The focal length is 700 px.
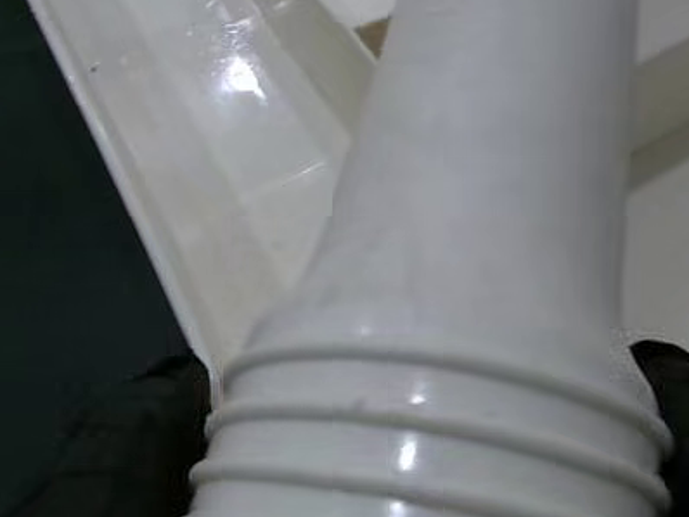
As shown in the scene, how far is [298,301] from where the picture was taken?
0.07 meters

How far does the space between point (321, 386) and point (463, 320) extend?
0.049ft

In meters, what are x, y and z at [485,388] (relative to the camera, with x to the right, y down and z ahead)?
(0.013, 0.012, 0.062)

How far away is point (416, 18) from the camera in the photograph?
0.323 ft

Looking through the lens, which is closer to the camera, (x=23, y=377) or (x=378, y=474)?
(x=378, y=474)

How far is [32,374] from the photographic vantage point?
15.2 centimetres

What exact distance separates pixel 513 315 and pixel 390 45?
49mm

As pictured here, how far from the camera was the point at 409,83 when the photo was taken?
0.299ft

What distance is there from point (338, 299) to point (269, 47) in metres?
0.13

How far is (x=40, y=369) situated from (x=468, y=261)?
116mm

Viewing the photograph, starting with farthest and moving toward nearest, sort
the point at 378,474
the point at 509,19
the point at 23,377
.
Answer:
the point at 23,377
the point at 509,19
the point at 378,474

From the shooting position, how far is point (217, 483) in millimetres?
67

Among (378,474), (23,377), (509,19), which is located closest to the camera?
(378,474)

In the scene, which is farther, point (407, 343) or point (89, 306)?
point (89, 306)

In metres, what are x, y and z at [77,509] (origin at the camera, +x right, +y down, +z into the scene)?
(-0.024, 0.023, 0.062)

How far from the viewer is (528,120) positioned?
0.08 m

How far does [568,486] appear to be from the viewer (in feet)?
0.20

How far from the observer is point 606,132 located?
88 millimetres

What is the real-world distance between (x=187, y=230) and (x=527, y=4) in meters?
0.09

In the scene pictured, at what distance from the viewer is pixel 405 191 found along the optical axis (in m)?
0.08

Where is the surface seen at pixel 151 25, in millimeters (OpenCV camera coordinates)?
(-53, -64, 195)

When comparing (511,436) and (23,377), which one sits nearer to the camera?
(511,436)
